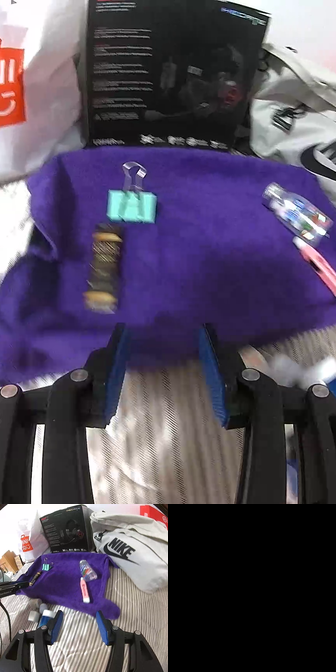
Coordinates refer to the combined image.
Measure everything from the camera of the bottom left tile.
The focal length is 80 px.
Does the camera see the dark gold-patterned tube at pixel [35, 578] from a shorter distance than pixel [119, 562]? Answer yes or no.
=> no
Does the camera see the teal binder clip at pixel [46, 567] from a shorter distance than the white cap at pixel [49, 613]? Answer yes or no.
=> no
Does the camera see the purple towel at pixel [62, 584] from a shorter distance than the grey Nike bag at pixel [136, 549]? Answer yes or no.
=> no
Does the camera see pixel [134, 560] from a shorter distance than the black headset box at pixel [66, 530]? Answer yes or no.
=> yes
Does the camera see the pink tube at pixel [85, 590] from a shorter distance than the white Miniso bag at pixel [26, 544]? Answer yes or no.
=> yes
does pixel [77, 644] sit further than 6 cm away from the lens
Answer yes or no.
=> yes
